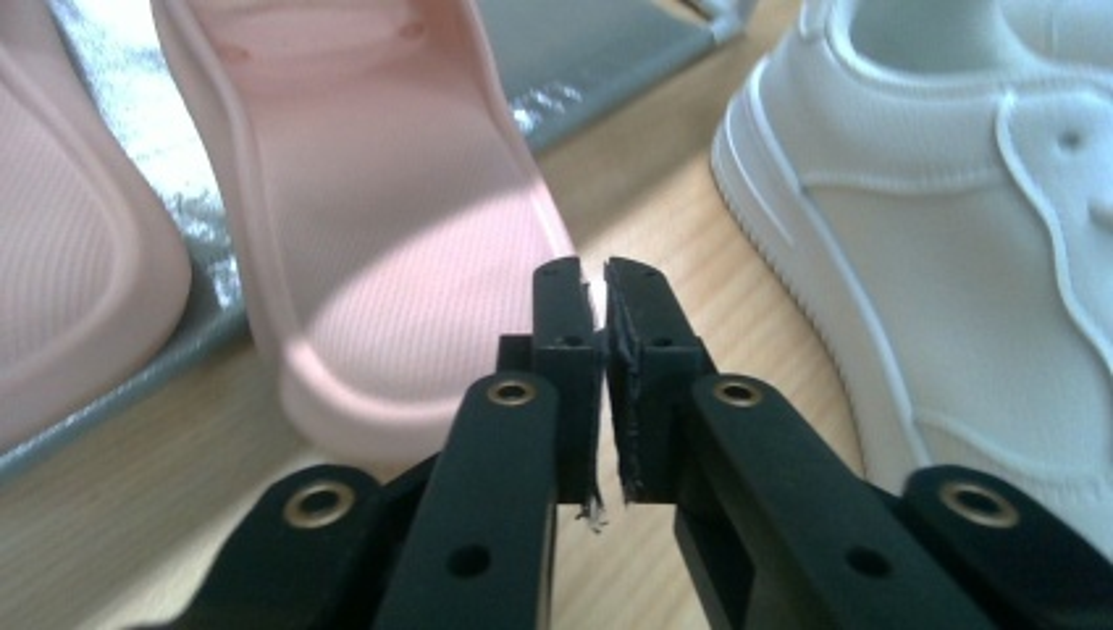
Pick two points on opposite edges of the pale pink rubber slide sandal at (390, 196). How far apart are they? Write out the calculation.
True size ≈ 8.6 cm
Opposite edges: (234, 246), (530, 153)
Size in pixels = √((530 - 234)² + (246 - 153)²) = 310 px
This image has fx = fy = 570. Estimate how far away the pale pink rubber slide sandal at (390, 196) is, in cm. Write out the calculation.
Depth = focal length · true size / size in pixels = 570 · 8.6 / 310 = 15.8 cm
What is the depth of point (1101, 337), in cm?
12.1
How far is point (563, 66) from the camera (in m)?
0.256
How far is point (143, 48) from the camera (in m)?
0.222
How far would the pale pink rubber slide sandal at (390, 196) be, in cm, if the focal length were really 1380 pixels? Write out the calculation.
Depth = focal length · true size / size in pixels = 1380 · 8.6 / 310 = 38.3 cm
